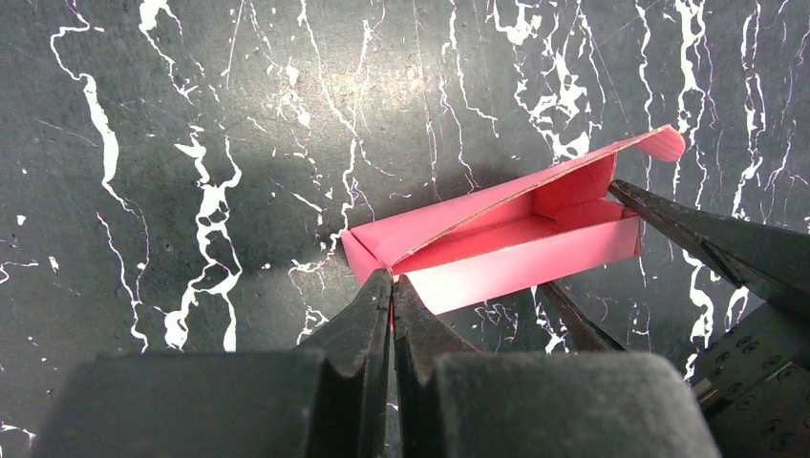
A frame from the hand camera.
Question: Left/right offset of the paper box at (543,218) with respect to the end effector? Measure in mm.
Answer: The left/right gap between the gripper fingers and the paper box at (543,218) measures 87 mm to the right.

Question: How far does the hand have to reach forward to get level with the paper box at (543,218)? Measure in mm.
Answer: The gripper's remaining advance to be level with the paper box at (543,218) is 77 mm.

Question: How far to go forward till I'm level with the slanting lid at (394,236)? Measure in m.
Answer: To be level with the slanting lid at (394,236), the gripper must still advance 0.017 m.

